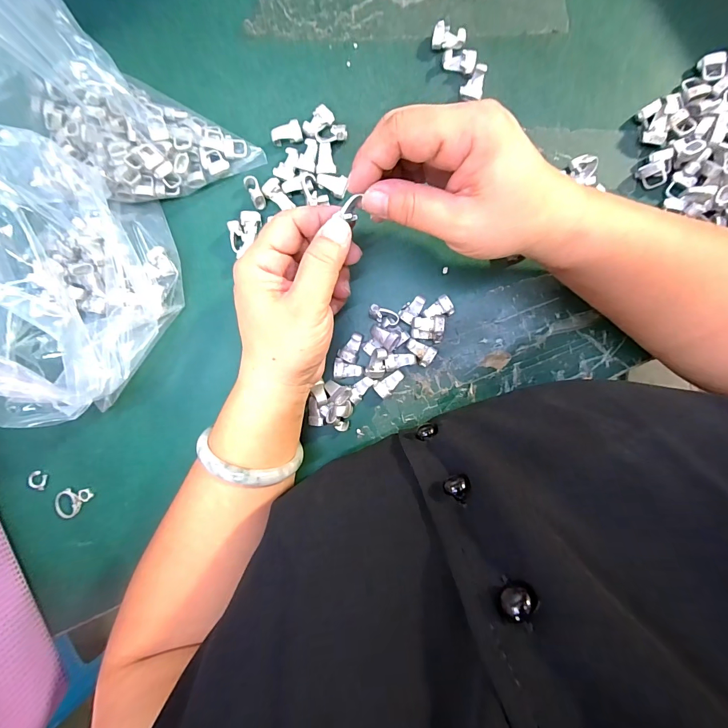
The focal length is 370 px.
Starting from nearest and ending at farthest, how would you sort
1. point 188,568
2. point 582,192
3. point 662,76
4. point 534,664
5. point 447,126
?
point 534,664, point 447,126, point 582,192, point 188,568, point 662,76

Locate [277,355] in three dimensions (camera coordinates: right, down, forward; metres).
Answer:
(-0.049, -0.005, 0.209)

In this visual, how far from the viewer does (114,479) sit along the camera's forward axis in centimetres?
30.2

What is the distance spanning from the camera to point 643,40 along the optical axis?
25.7 centimetres

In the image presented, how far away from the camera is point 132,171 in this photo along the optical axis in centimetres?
27.2

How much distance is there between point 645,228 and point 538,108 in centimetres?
13.4

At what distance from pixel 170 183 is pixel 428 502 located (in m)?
0.29

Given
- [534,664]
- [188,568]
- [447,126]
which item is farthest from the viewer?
[188,568]

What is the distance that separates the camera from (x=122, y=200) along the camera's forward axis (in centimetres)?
28.5

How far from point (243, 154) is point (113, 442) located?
24.9cm

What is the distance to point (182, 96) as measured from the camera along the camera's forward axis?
0.28 metres

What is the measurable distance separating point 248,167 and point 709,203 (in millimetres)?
325

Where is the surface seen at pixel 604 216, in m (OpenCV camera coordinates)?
(0.124, -0.076, 0.191)

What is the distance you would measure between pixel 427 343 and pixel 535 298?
8.5cm

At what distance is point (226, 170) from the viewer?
0.28 metres

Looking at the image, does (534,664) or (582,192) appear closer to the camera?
(534,664)

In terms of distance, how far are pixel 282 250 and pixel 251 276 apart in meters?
0.02

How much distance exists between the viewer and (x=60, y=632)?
301mm

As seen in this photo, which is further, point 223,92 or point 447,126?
point 223,92

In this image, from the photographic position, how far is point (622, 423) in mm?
160

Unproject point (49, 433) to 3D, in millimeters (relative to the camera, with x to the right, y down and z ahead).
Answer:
(-256, 56, 301)

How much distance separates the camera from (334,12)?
271mm

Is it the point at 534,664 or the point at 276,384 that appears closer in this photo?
the point at 534,664
